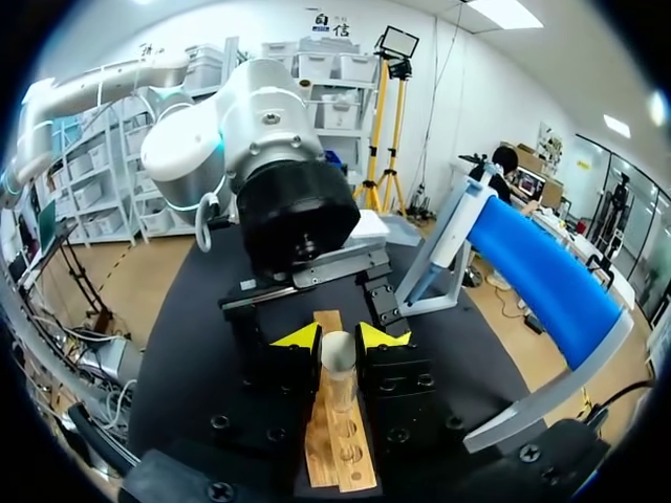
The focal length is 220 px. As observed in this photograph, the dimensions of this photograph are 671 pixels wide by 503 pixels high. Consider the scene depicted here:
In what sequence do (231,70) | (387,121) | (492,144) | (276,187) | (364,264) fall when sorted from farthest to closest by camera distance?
(492,144) → (387,121) → (231,70) → (364,264) → (276,187)

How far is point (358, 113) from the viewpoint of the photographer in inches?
74.73

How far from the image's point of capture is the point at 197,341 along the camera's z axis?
1.013 ft

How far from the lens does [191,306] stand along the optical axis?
0.369 m

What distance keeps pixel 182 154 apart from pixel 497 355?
0.573 meters

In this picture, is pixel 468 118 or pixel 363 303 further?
pixel 468 118

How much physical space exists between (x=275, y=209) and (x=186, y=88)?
1.994 metres

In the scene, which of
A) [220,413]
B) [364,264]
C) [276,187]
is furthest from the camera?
[220,413]

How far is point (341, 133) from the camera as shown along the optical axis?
1.590m

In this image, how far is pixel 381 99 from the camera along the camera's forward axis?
1371 millimetres

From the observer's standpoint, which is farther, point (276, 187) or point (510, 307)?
point (510, 307)

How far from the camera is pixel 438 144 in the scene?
2.259 meters

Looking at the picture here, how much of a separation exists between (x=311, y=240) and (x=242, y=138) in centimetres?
11.1

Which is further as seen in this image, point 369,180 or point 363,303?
point 369,180

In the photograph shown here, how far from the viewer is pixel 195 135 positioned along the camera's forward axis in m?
0.177

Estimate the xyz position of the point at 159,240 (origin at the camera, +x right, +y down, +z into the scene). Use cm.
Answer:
(-192.1, -4.8, 178.5)

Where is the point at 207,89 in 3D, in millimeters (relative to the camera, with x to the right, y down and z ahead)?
(-1027, -1202, 1159)

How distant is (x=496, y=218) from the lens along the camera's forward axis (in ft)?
0.707

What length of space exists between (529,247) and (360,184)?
1800mm

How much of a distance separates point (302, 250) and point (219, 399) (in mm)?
298

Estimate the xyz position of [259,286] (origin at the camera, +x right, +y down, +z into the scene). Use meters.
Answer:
(-0.060, 0.031, 0.157)

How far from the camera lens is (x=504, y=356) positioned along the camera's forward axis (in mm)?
300

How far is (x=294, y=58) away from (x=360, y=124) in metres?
0.936
